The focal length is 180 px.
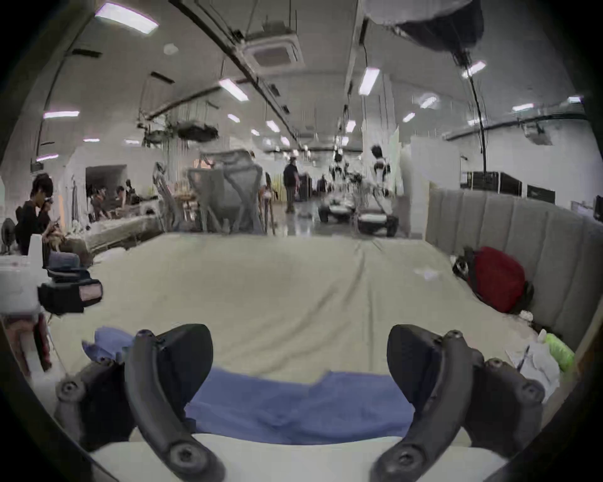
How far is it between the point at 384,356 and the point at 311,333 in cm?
16.5

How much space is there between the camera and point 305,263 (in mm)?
720

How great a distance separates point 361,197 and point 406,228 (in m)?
1.26

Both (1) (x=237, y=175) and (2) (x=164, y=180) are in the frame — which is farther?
(2) (x=164, y=180)

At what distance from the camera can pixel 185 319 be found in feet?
1.21

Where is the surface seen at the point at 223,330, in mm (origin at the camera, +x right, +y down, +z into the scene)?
(-179, 205, 353)

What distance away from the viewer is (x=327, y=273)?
63.2cm

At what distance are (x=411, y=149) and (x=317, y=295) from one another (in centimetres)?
307.5

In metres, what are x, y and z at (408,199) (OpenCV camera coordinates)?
(1.931, -0.754, 2.820)

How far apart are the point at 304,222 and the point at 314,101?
5.74 meters

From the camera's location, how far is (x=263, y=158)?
22.939 feet

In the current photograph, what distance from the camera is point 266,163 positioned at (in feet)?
23.05

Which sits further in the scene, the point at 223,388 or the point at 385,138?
the point at 385,138

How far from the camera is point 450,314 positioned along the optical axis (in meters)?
0.35

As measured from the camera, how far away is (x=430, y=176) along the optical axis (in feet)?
7.83

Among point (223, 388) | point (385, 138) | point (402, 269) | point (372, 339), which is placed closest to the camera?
point (223, 388)

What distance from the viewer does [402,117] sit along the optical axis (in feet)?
16.17

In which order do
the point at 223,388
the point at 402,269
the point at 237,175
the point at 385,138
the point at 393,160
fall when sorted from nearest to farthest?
the point at 223,388 < the point at 402,269 < the point at 237,175 < the point at 393,160 < the point at 385,138

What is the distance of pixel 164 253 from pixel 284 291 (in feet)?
2.51

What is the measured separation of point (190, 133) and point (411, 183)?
7232 mm

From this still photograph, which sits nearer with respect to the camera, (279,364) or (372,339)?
(279,364)

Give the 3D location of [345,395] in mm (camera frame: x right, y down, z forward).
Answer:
(68, 238, 202)

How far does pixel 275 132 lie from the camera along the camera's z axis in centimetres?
665.9
